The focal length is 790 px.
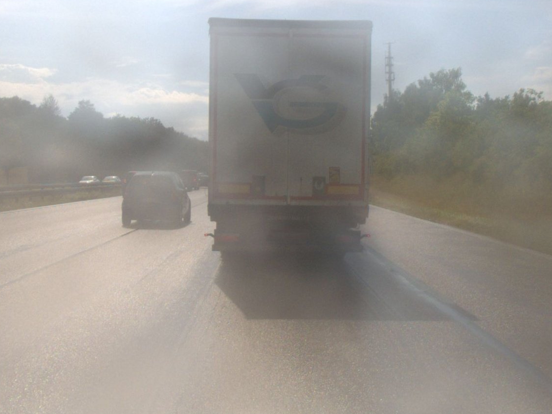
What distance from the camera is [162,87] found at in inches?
465

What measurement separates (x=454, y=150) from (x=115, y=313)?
51.0 m

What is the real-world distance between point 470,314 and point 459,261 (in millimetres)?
5520

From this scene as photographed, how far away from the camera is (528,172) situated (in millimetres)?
40861

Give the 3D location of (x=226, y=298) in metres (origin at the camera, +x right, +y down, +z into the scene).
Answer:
(-0.62, 1.09, 9.93)

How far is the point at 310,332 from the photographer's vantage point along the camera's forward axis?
7848mm

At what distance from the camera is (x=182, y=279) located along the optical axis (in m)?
12.0

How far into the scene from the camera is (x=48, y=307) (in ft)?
29.2

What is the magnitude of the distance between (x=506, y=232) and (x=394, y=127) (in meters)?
10.2

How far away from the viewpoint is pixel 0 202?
33784mm

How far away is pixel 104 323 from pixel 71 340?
0.89 metres

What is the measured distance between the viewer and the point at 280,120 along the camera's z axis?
40.2ft

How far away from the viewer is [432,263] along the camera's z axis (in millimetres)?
14013

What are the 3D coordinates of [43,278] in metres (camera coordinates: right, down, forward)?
(-3.36, 0.98, 11.52)

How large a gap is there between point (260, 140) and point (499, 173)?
36.2 m

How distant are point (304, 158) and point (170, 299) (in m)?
3.73

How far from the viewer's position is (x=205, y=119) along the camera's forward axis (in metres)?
12.1

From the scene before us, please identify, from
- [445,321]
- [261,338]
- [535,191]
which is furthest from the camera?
[535,191]

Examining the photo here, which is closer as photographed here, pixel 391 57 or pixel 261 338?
pixel 261 338

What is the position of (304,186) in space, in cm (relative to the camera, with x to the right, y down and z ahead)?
(45, -31, 1249)

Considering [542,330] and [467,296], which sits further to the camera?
[467,296]

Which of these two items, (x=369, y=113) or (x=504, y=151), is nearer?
(x=369, y=113)

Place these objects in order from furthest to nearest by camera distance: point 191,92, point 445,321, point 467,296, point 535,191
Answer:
point 535,191 > point 191,92 > point 467,296 > point 445,321
